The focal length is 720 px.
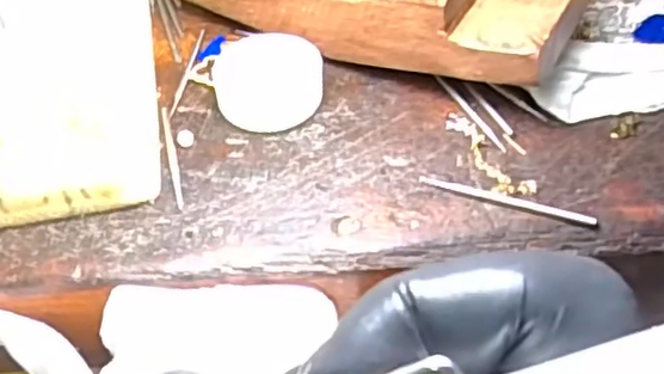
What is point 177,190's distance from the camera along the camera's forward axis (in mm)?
199

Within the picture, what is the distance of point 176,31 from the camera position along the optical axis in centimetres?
24.8

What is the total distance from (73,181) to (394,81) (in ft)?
0.333

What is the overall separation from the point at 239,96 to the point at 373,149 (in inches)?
1.74

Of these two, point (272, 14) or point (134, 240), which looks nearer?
point (134, 240)

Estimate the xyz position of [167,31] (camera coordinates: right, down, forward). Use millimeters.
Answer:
(-58, -55, 248)

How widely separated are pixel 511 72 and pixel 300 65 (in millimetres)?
62

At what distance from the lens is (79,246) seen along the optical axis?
0.616 ft

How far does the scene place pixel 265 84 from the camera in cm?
21.7

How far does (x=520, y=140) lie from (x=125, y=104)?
0.116m

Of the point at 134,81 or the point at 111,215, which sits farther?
the point at 134,81

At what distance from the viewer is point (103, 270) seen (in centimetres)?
18.2

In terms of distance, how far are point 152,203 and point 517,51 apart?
10.6 cm

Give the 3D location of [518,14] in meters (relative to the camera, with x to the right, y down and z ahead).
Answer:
(0.051, -0.048, 0.202)

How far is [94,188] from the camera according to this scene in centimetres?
19.1

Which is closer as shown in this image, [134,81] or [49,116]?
[49,116]

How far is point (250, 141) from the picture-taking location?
212 mm

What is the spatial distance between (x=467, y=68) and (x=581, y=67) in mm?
36

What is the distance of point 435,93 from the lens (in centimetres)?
22.2

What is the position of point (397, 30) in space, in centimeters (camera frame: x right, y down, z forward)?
(1.9, -4.5, 20.7)

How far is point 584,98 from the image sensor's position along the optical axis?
8.35 inches
